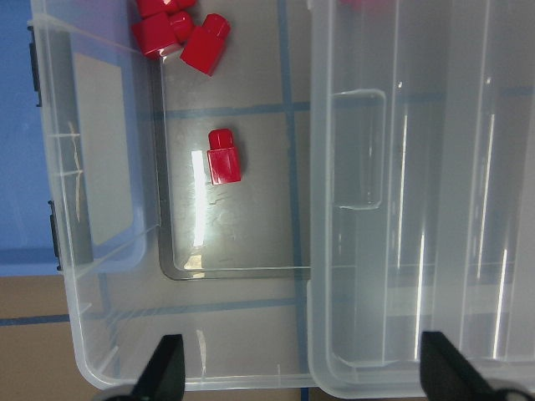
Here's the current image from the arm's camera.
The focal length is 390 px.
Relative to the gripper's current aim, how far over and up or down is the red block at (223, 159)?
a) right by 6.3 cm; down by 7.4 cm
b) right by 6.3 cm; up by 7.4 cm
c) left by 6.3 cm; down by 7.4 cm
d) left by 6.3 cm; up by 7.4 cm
d) left by 6.3 cm; up by 7.4 cm
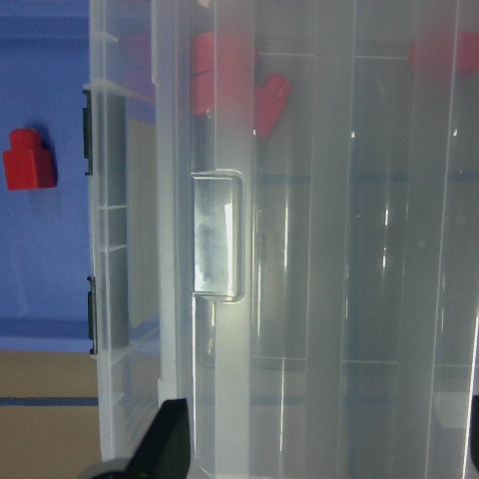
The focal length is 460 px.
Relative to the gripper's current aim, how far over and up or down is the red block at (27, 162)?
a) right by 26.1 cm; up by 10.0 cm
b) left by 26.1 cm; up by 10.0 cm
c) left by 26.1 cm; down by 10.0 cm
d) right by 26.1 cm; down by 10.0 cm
b) left by 26.1 cm; up by 10.0 cm
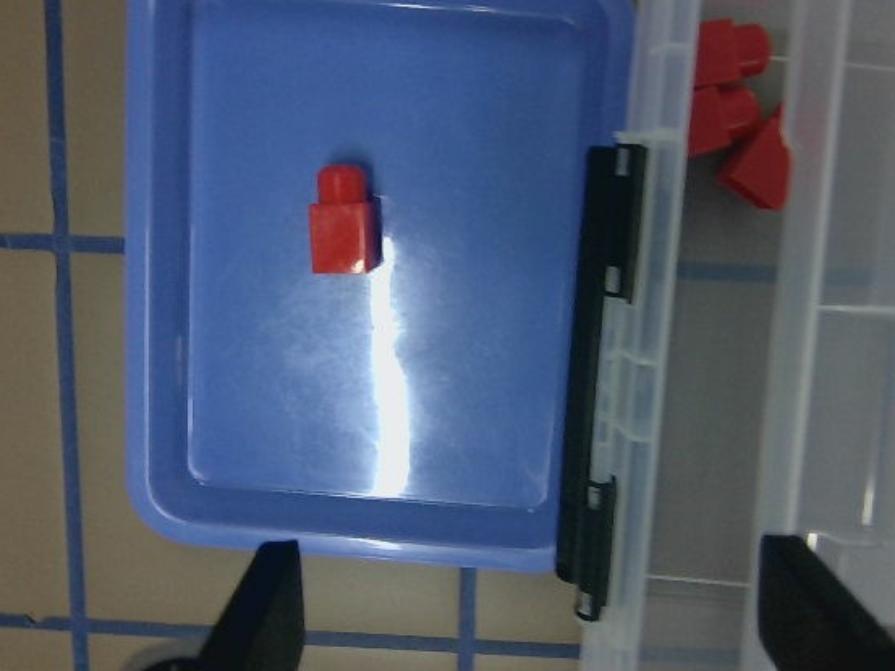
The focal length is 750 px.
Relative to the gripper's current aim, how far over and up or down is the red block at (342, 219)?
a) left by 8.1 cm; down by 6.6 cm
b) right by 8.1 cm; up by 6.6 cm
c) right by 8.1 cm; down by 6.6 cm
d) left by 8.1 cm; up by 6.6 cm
d) left by 8.1 cm; up by 6.6 cm
